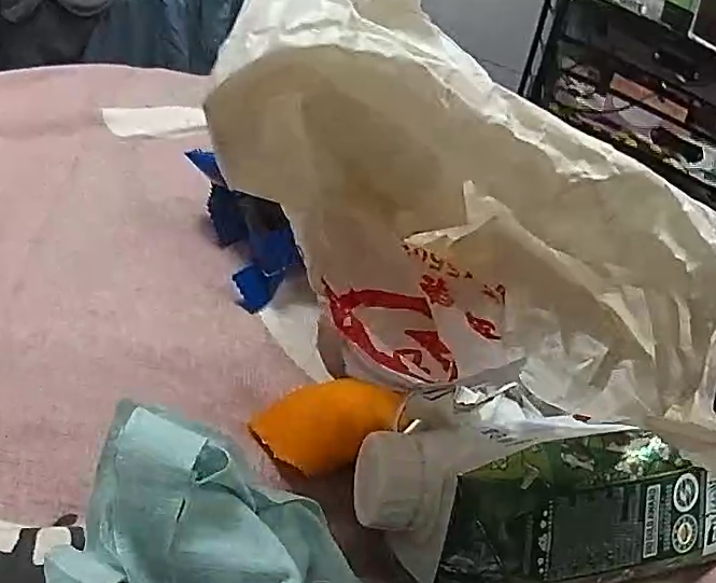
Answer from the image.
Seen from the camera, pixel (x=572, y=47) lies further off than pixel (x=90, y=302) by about 60.8 centimeters.
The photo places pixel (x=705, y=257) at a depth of 12.5 centimeters.
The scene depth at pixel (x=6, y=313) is 22.5 centimeters.
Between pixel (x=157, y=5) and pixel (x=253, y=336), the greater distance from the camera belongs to pixel (x=157, y=5).
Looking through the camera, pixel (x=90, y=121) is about 36.2 centimeters away.
